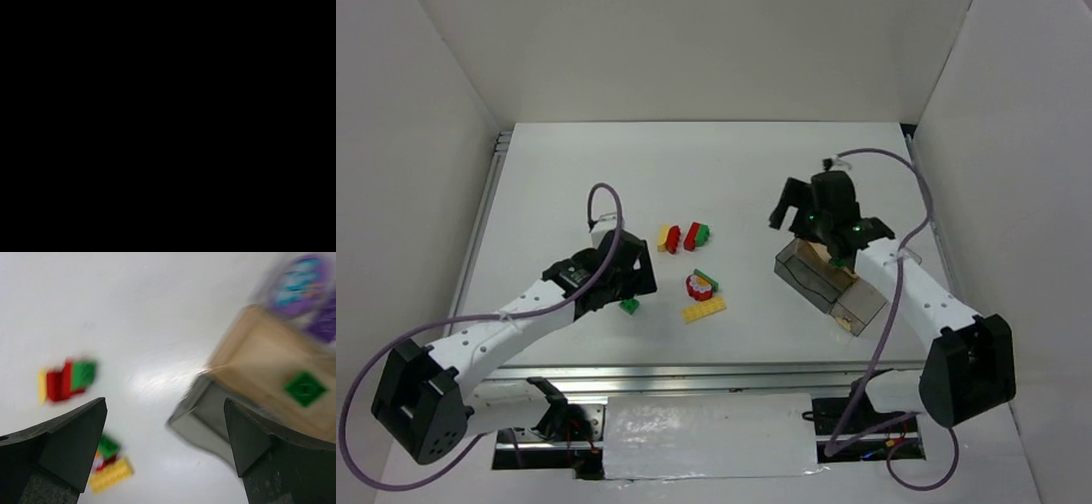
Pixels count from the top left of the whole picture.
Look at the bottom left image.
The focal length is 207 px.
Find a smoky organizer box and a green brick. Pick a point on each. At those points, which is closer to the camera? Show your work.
Smoky organizer box: at (210, 420), depth ≈ 28.4 cm
Green brick: at (304, 388), depth ≈ 23.1 cm
Depths: 23.1 < 28.4
Closer: green brick
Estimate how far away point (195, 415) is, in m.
0.292
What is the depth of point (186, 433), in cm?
29.9
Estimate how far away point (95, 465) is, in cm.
36.0
